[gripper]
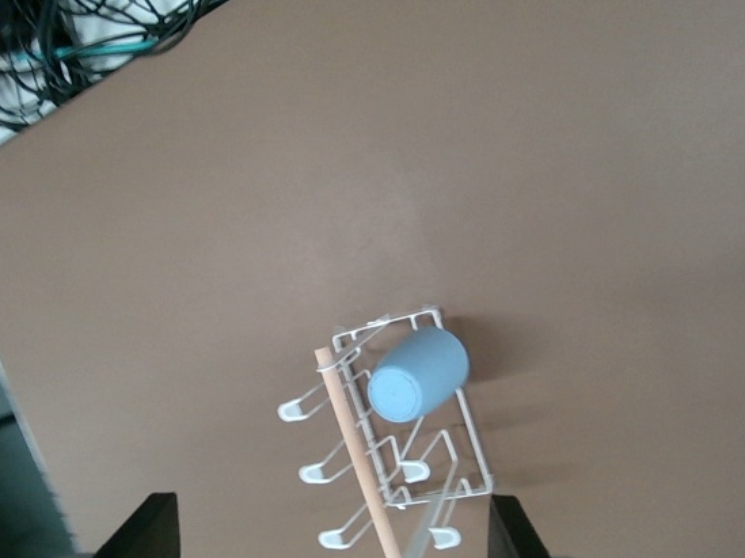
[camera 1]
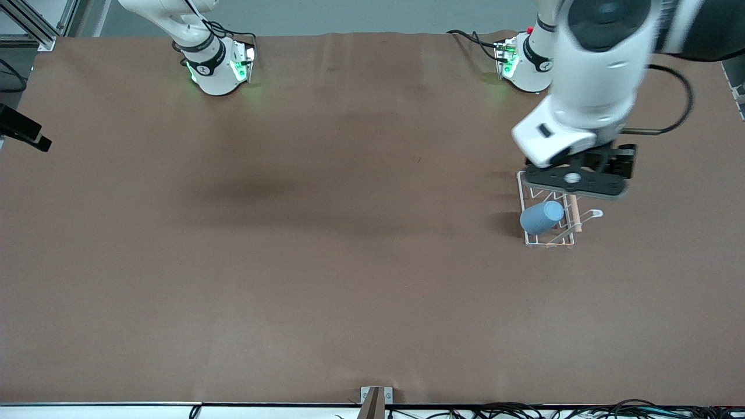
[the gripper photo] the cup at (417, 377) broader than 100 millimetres no
